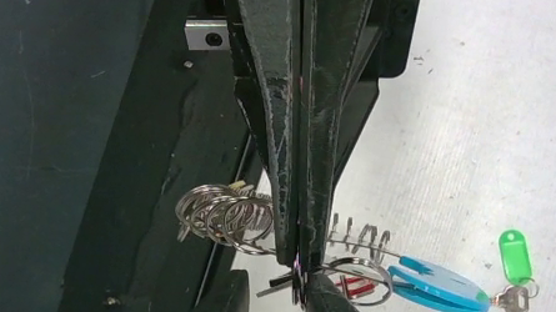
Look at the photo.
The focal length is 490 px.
Operator: Is the green-tagged key located at <516, 295> to your left, gripper-wise?
[a] Yes [b] No
Robot: [b] No
Operator: How far back from the lens is the green-tagged key located at <516, 295>?
[a] 1120mm [b] 432mm [c] 268mm [d] 696mm
Robot: [b] 432mm
